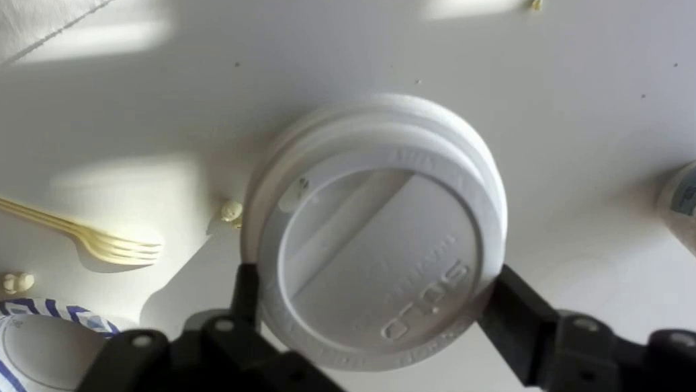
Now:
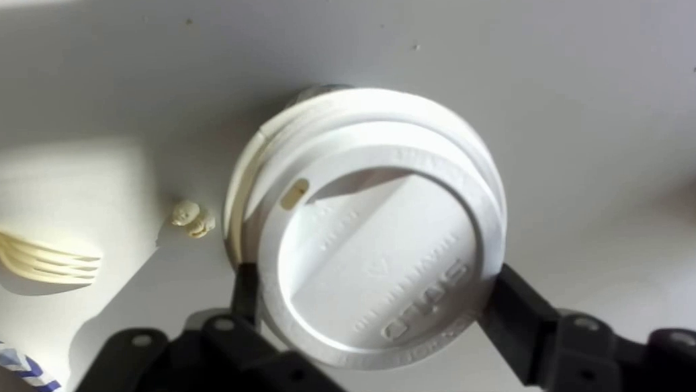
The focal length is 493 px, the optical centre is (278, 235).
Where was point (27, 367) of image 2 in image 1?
[109, 329]
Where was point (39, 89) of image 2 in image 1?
[117, 117]
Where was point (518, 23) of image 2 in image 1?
[499, 62]
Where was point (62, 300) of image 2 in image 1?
[132, 277]
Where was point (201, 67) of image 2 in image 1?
[244, 99]
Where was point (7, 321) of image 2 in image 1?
[88, 293]
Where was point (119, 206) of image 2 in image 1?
[177, 204]
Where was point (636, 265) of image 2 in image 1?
[594, 248]
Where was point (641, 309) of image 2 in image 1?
[597, 281]
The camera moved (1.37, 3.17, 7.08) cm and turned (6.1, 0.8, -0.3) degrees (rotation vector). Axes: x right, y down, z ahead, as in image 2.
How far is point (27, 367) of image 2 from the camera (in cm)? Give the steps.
Same point in image 1: (109, 329)
Lens distortion: small
Without the rotation = (109, 329) rotated by (-6.1, -0.8, 0.3) degrees = (96, 384)
Parallax in x = 96 - 27 = 69 px
Pixels from centre = 96 - 278 = -182 px
Depth = (focal length * move right - pixels from centre * move ahead) / parallax = (493 * 1.37 - (-182) * 7.08) / 69 = (675.41 - (-1288.56)) / 69 = 1963.97 / 69 = 28.5 cm
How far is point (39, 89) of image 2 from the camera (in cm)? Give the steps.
Same point in image 1: (117, 117)
Lens distortion: small
Without the rotation = (117, 117) rotated by (-6.1, -0.8, 0.3) degrees = (113, 170)
Parallax in y = 170 - 89 = 81 px
Pixels from centre = 170 - 235 = -65 px
Depth = (focal length * move down - pixels from centre * move ahead) / parallax = (493 * 3.17 - (-65) * 7.08) / 81 = (1562.81 - (-460.2)) / 81 = 2023.01 / 81 = 25.0 cm
